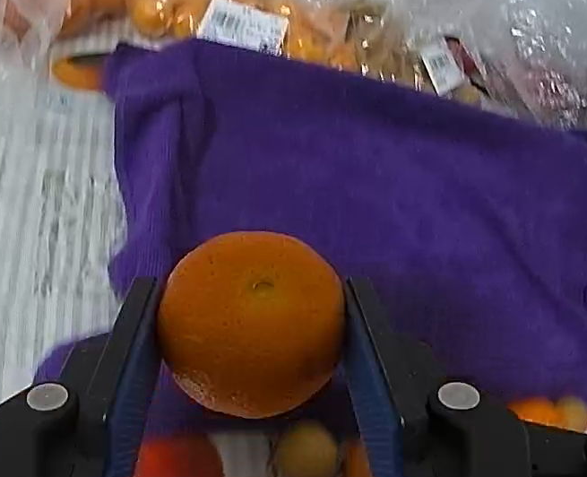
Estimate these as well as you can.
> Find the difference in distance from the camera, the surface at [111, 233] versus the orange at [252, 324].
0.153 m.
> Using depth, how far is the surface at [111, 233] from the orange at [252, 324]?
roughly 0.174 m
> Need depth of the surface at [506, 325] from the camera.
0.302 m.
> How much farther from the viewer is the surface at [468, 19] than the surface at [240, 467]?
0.188 m more distance.
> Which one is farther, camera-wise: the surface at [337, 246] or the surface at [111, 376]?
The surface at [337, 246] is further.
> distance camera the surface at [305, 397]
Depth: 0.114 m.
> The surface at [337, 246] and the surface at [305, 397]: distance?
Roughly 0.186 m.
